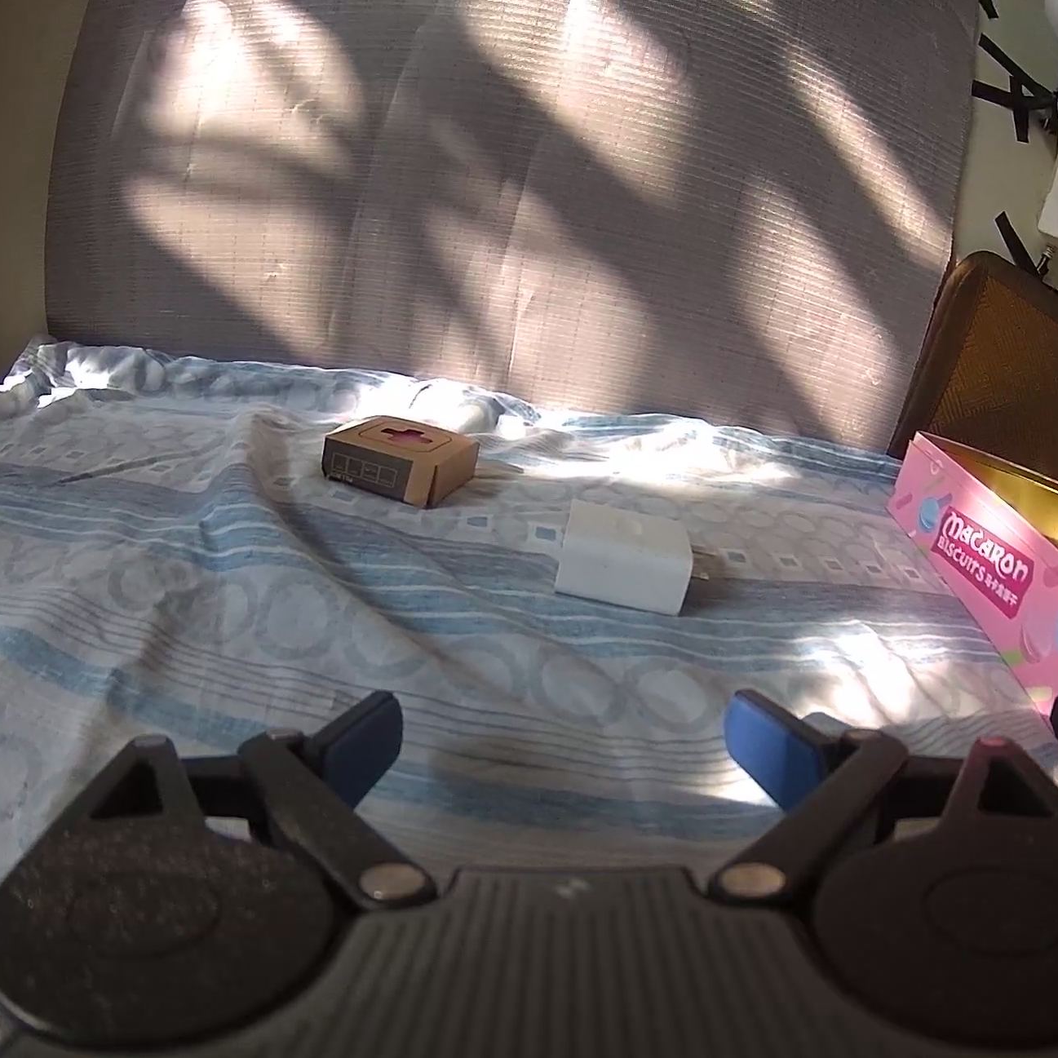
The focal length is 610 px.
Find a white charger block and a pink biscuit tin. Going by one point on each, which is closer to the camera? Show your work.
White charger block: pixel (627, 559), depth ≈ 24.4 cm
Pink biscuit tin: pixel (1030, 551), depth ≈ 26.8 cm
Compare the depths: 24.4 < 26.8
Closer to the camera: white charger block
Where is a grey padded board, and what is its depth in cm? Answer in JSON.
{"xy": [681, 205], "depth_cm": 38.9}
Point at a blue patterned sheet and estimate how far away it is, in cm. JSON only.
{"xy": [147, 555], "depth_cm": 20.0}
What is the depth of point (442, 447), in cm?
31.4
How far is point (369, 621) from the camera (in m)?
0.195
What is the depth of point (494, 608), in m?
0.230
